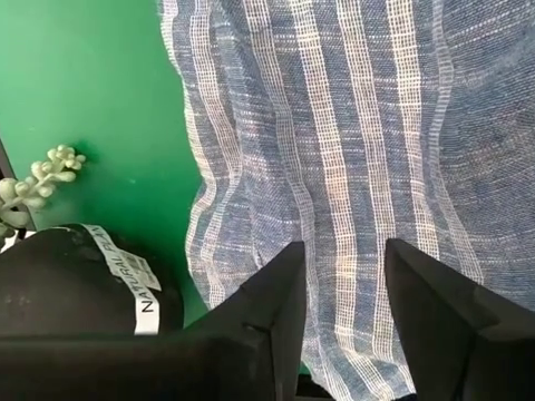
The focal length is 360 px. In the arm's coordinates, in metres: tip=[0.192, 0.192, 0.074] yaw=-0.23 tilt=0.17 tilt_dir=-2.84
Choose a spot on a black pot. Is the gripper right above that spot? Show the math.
Black pot: pixel (55, 295)
Going straight down, the gripper lands at: (355, 175)
Error right in the image ≈ -0.111 m
Error up in the image ≈ -0.029 m
Image right, in the arm's axes = (cos(yaw), sin(yaw)) = (cos(-0.23), sin(-0.23)) = (0.974, -0.228)
Image up, in the arm's axes = (-sin(yaw), cos(yaw)) = (0.228, 0.974)
Move = error right · image right + error up · image up = -0.111 · (0.974, -0.228) + (-0.029) · (0.228, 0.974) = (-0.115, -0.003) m
Goal = tip + move = (0.192, 0.192) + (-0.115, -0.003) = (0.077, 0.189) m
Length of the move = √((-0.115)² + (-0.003)²) = 0.115 m
Lined up (within 0.02 m)? 0.115 ≥ 0.02, so no
